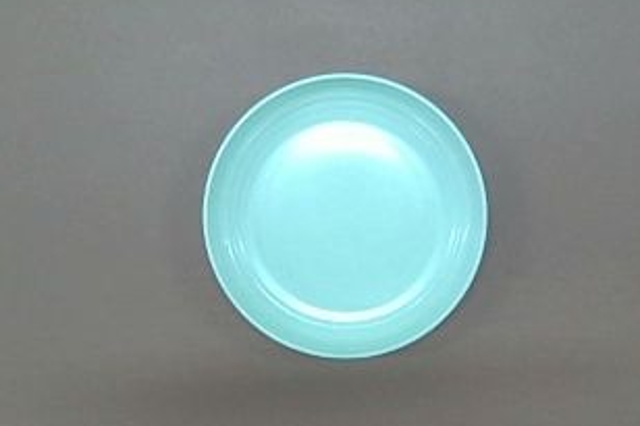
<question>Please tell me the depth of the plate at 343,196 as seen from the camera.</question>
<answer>Maybe 0.574 m.</answer>
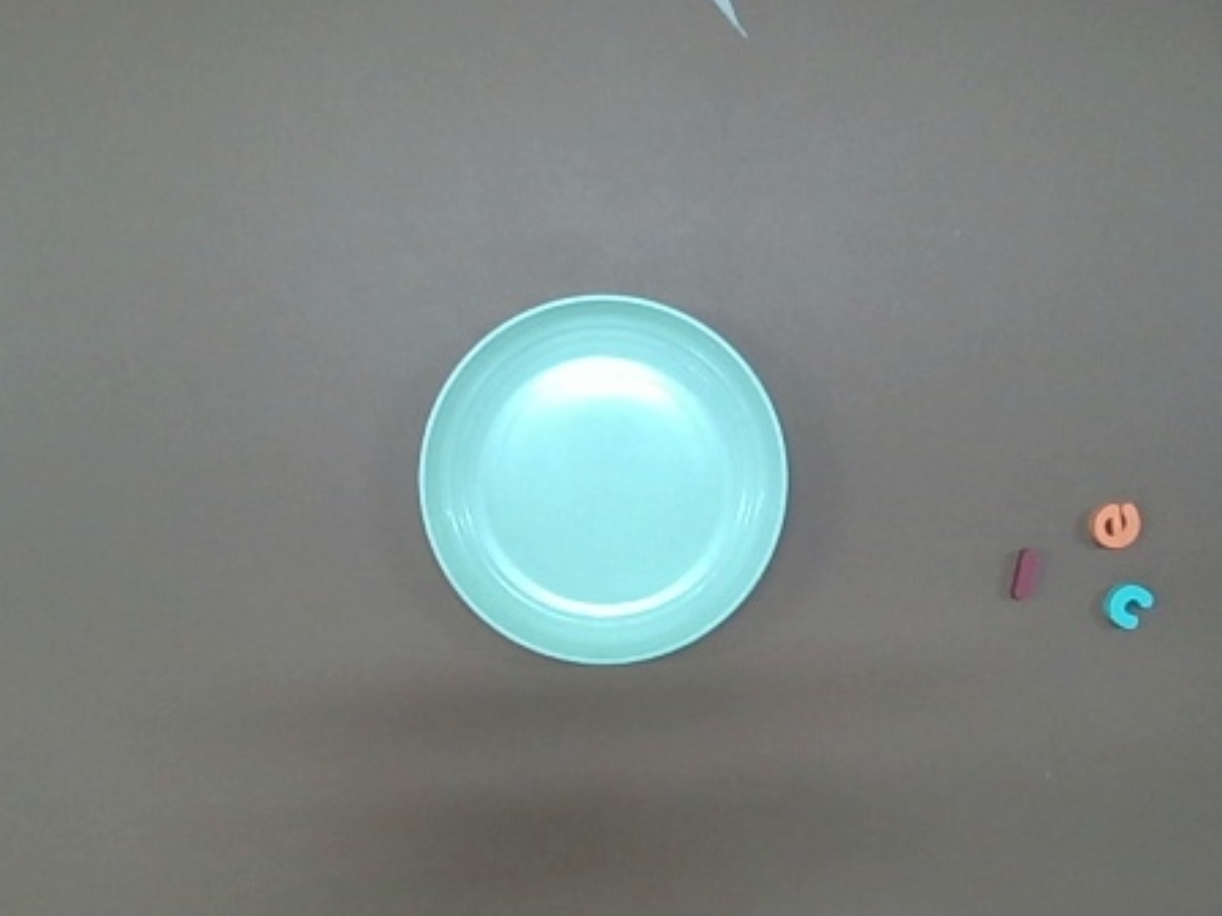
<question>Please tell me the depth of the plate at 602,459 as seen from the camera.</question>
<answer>Maybe 0.578 m.</answer>
